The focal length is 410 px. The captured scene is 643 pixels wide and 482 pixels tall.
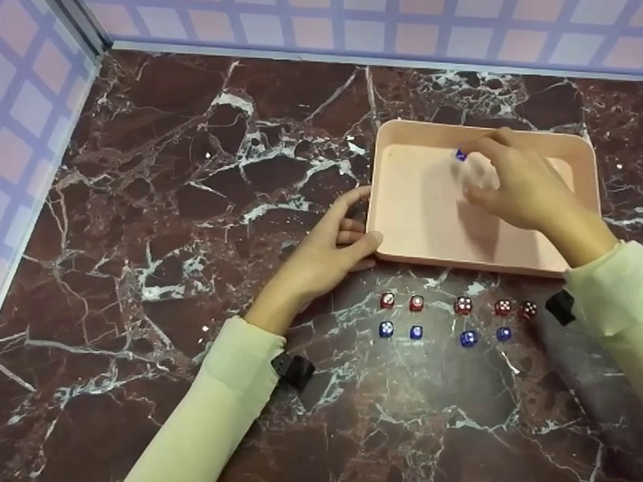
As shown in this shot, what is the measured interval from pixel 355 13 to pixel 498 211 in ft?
1.212

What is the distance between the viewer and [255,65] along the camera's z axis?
2.086ft

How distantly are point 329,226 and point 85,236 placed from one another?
0.321 m

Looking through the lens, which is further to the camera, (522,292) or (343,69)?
(343,69)

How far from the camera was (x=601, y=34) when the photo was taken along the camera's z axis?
0.558m

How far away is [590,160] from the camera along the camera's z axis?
1.586 feet

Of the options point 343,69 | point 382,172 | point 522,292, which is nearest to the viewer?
point 522,292

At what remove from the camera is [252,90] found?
62.2cm

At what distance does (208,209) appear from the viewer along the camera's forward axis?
1.813ft

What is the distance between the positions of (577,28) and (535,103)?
112mm

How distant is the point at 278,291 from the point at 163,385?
0.616 ft

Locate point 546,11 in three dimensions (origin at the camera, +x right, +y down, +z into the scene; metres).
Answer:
(0.303, -0.309, 0.542)

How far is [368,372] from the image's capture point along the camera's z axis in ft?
1.482

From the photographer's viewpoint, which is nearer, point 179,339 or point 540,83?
point 179,339

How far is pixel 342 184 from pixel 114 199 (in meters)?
0.297

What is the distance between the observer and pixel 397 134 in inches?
21.85

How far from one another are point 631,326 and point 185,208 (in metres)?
0.503

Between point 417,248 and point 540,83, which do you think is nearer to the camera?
point 417,248

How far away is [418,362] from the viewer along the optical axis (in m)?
0.451

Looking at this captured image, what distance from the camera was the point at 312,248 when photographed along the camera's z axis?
1.390ft

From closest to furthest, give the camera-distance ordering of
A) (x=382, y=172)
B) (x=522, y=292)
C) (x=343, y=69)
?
(x=522, y=292)
(x=382, y=172)
(x=343, y=69)

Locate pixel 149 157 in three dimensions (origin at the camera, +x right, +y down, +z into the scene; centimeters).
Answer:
(-23.1, -11.3, 59.0)

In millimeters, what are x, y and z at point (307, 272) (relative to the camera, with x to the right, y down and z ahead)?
(-13, 31, 405)
